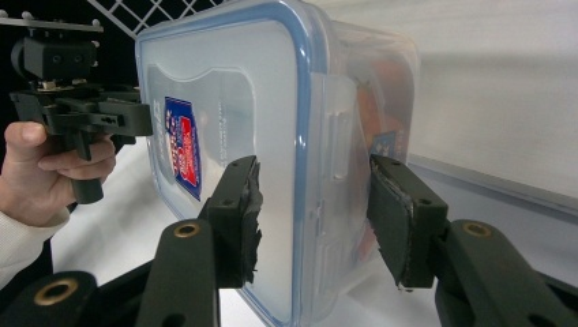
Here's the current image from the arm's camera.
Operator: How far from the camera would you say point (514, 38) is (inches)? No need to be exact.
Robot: 6
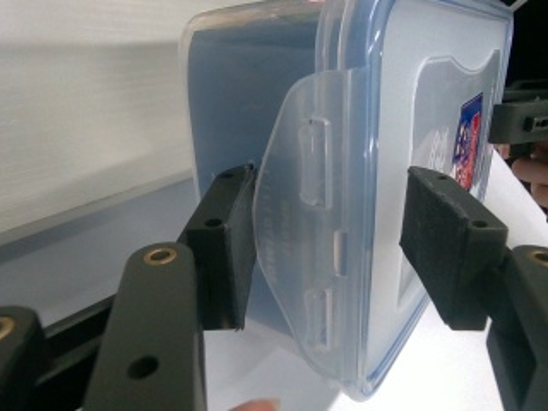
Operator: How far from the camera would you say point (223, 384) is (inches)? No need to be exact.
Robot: 6
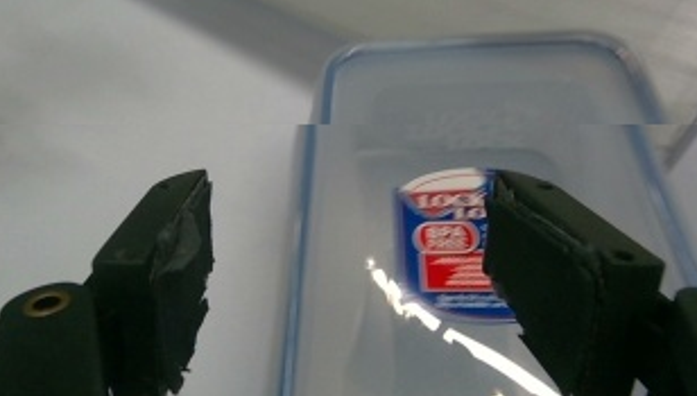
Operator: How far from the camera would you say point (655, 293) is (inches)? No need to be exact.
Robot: 3
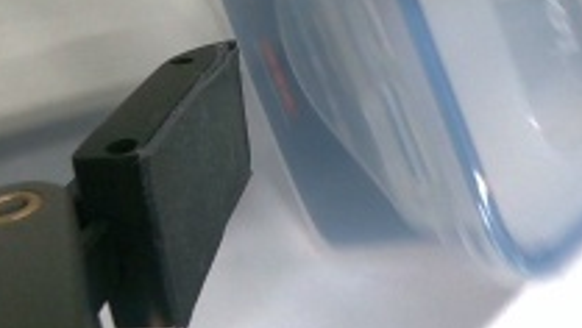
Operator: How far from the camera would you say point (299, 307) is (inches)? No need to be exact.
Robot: 6
